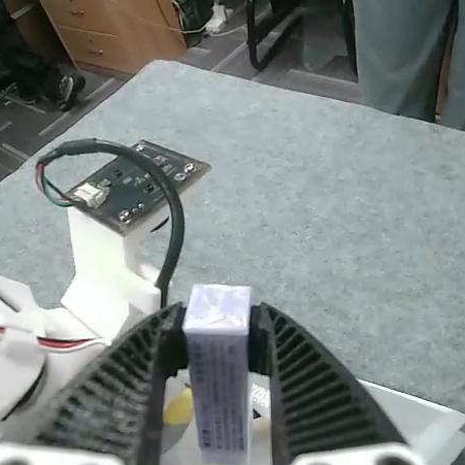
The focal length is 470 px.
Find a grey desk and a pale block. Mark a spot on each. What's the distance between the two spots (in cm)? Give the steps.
Grey desk: pixel (387, 206), depth ≈ 44.8 cm
Pale block: pixel (218, 386), depth ≈ 13.7 cm
Offset across the image ≈ 16.3 cm
Depth offset = 44.8 - 13.7 = 31.1 cm
Total distance = √(offset across the image² + depth offset²) = √(16.3² + 31.1²) = 35.1 cm
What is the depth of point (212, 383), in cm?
13.6
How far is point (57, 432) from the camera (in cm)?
8.4
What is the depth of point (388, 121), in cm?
52.1
